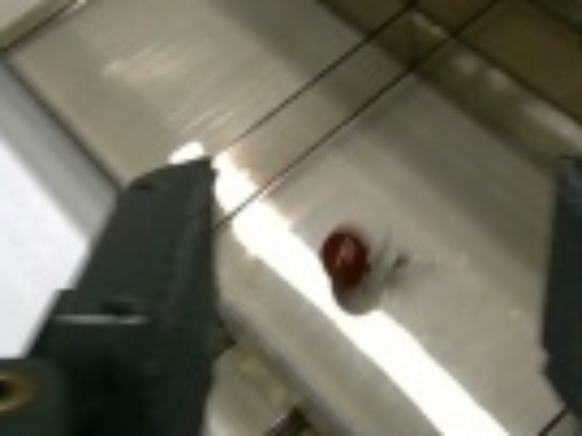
Let me know the depth of the point at [273, 248]. -> I'd estimate 17.6 cm.
The point at [321, 321] — depth? -> I'd say 16.7 cm.
What's the distance to the point at [420, 28] from the camera position? -> That's 18.0 cm.
Checking: how far is the point at [269, 118] from my camera right now? -> Roughly 19.1 cm from the viewpoint.
Could you work out the distance between the point at [32, 243] and the point at [420, 28]? -> Around 8.6 cm, point to point.
